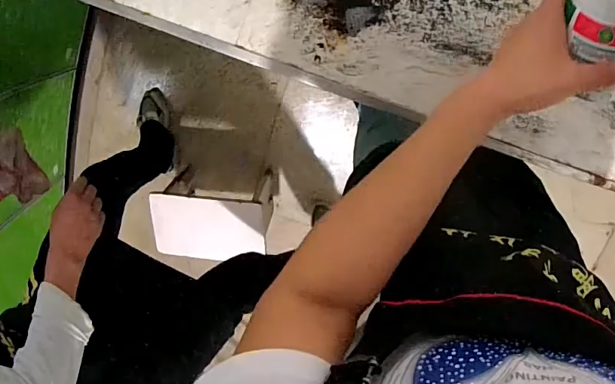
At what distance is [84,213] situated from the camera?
64.2 centimetres

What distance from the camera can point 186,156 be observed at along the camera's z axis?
1446 mm

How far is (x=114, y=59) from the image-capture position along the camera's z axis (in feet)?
4.386

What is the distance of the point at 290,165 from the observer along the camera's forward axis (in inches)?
55.20

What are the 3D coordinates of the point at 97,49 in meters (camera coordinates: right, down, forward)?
(-0.701, -0.407, 1.339)

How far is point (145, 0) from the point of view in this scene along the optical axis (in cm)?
51.6

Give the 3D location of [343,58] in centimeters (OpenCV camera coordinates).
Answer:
(3.8, -15.1, 51.7)

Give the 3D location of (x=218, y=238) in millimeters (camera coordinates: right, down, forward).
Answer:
(-230, 120, 1171)

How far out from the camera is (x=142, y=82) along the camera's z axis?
132.7 cm

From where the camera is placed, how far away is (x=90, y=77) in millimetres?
1383

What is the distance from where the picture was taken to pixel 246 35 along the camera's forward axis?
52.0 centimetres

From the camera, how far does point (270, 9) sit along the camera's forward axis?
0.505m
